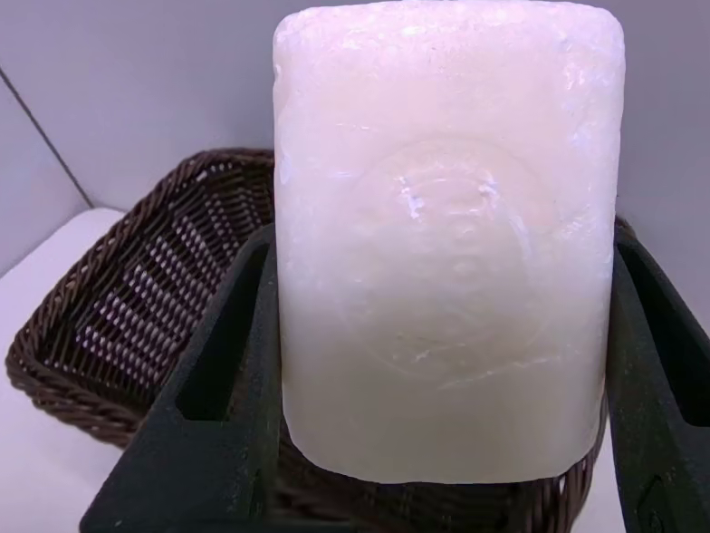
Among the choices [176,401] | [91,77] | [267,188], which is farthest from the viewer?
[91,77]

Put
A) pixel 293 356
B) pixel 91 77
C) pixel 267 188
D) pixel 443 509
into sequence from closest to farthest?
pixel 293 356 → pixel 443 509 → pixel 267 188 → pixel 91 77

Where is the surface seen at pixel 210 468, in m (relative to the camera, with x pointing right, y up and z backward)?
(-0.018, -0.025, -0.075)

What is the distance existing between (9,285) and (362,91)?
541 millimetres

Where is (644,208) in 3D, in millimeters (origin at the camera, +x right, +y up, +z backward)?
(142, 28, -281)

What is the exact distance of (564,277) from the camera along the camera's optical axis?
3.80 inches

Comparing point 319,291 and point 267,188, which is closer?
point 319,291

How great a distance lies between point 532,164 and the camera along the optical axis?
0.307 ft

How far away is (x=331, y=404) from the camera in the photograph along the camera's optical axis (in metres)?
0.108

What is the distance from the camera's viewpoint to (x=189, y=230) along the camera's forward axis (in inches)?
16.19

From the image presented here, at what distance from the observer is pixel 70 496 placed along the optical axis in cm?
36.6

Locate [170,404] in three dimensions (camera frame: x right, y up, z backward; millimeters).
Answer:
(-26, -20, -85)

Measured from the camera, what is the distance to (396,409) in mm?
104

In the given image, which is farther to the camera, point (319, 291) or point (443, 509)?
point (443, 509)

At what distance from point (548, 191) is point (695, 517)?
0.051m

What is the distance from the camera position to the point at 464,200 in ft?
0.312

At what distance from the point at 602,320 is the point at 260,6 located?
28.9cm

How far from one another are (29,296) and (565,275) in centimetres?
53.0

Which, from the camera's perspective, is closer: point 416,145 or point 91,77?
point 416,145

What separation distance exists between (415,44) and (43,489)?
38.8 centimetres

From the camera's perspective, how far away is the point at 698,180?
25.6 centimetres

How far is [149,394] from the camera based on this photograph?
0.383 metres

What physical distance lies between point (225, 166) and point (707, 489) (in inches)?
14.55
